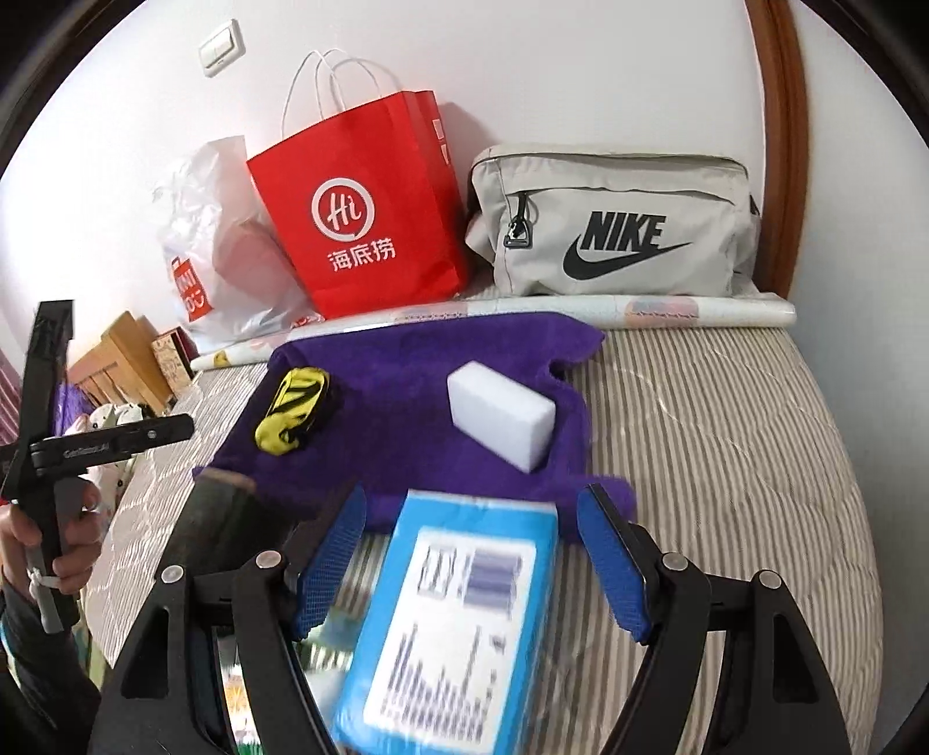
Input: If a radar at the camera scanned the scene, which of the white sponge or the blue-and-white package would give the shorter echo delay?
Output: The blue-and-white package.
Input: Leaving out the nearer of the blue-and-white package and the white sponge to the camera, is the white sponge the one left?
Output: Yes.
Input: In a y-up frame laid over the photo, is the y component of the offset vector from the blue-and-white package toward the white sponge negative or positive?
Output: Positive.
